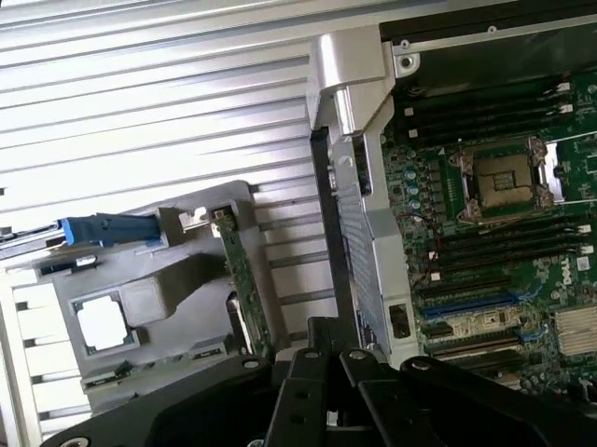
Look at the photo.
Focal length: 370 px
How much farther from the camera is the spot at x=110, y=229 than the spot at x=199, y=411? 16.4cm behind.
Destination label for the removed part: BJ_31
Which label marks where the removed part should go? The removed part should go to BJ_31.
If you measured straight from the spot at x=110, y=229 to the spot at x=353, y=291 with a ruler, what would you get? My estimate is 22.1cm.
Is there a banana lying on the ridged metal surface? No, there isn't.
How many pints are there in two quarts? Four pints.
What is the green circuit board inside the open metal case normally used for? It connects a computer's processor, memory and other parts so they can work together.
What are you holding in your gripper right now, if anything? I don't appear to be holding anything.
